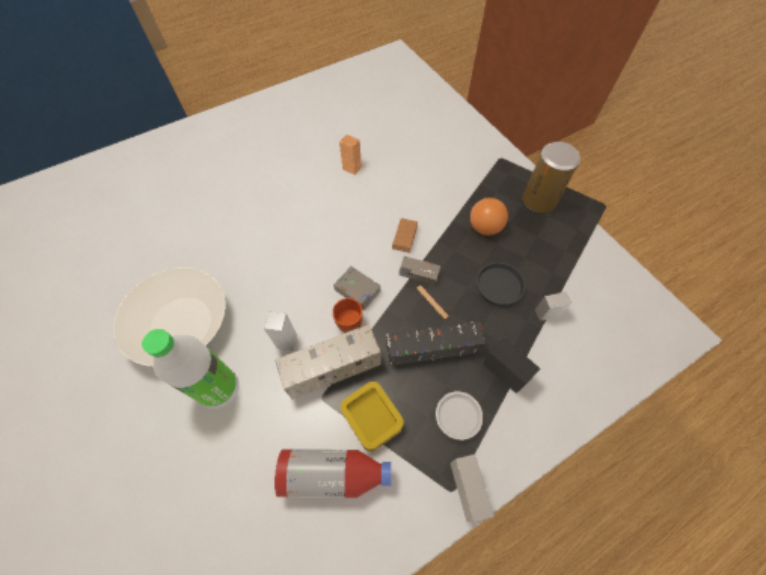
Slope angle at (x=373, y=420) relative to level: 0 degrees
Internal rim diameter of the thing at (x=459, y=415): 62 mm
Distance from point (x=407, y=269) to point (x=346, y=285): 111 mm
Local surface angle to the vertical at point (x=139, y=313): 43 degrees
